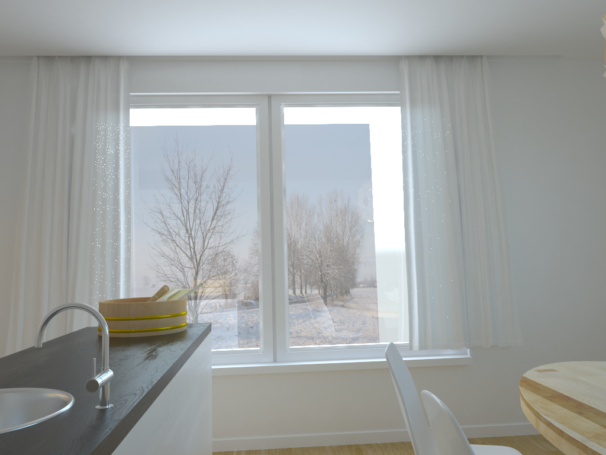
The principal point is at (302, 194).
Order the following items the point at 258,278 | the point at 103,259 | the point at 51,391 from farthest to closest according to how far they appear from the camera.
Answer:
1. the point at 258,278
2. the point at 103,259
3. the point at 51,391

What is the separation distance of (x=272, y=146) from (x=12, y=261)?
6.36ft

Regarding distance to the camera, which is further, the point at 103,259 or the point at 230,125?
the point at 230,125

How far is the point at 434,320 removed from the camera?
11.7 feet

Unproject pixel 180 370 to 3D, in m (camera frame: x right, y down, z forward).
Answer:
(-0.39, 0.56, 1.67)

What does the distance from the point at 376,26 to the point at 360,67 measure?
1.86 ft

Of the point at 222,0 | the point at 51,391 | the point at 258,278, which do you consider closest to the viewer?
the point at 51,391

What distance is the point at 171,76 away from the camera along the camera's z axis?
378 centimetres

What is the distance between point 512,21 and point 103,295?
318cm

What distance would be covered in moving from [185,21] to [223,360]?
88.3 inches

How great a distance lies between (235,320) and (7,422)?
249 centimetres

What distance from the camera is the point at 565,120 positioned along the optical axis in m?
3.95

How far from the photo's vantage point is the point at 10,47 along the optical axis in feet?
11.5

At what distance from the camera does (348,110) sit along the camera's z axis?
12.9 feet

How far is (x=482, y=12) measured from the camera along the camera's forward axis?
319cm

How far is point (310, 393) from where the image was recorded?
11.7 ft

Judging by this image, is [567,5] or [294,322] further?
[294,322]

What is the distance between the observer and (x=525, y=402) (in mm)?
1876

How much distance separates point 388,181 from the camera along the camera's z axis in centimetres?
389

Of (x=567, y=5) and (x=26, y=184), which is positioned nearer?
(x=567, y=5)

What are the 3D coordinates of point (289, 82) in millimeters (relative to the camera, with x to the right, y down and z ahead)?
(-102, -818, 3838)

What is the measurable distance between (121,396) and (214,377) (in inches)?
98.4

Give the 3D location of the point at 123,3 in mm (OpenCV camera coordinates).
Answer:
(-1010, -1073, 2954)
